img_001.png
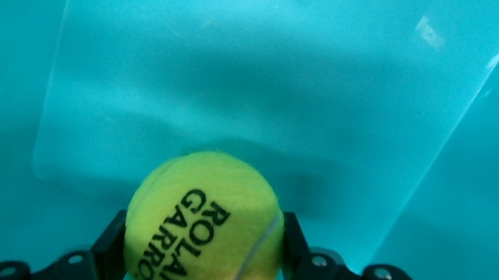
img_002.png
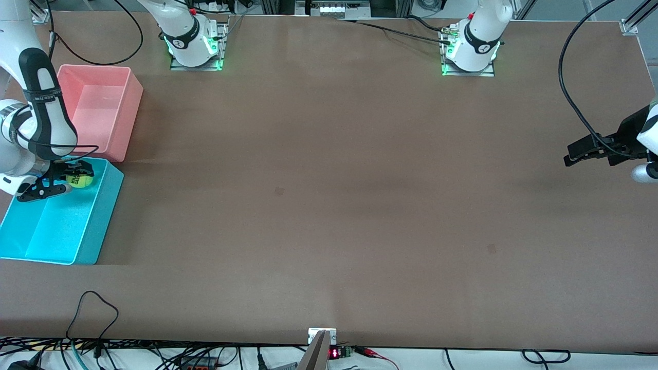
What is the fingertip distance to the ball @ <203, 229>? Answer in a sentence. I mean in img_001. I estimate 4.8 cm.
